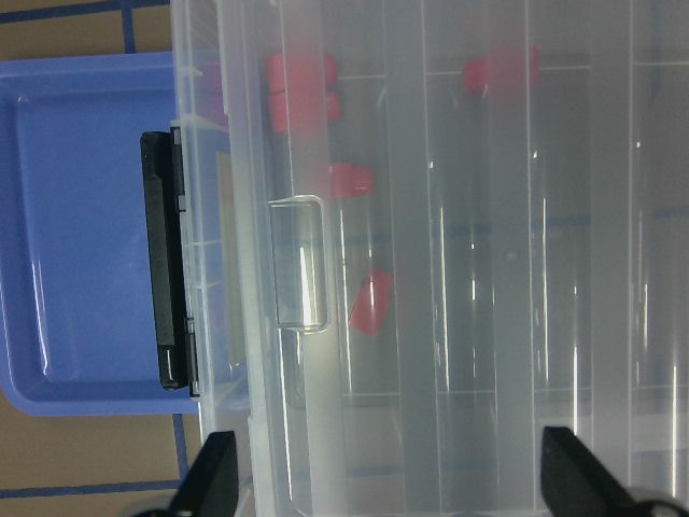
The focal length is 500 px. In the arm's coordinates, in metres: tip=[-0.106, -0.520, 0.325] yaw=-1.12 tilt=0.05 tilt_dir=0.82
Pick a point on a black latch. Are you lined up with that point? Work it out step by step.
Black latch: at (162, 148)
Spot straight below the gripper: (369, 298)
Gap right in the image: about -0.134 m
Gap up in the image: about 0.122 m
Image right, in the arm's axes = (cos(yaw), sin(yaw)) = (cos(-1.12), sin(-1.12)) = (0.436, -0.900)
Image up, in the arm's axes = (-sin(yaw), cos(yaw)) = (0.900, 0.436)
Move = gap right * image right + gap up * image up = -0.134 * (0.436, -0.900) + 0.122 * (0.900, 0.436) = (0.051, 0.174) m
Goal = tip + move = (-0.106, -0.520) + (0.051, 0.174) = (-0.055, -0.346) m
Length of the move = sqrt(0.051^2 + 0.174^2) = 0.181 m
Lined up (within 0.02 m)? 0.181 >= 0.02, so no
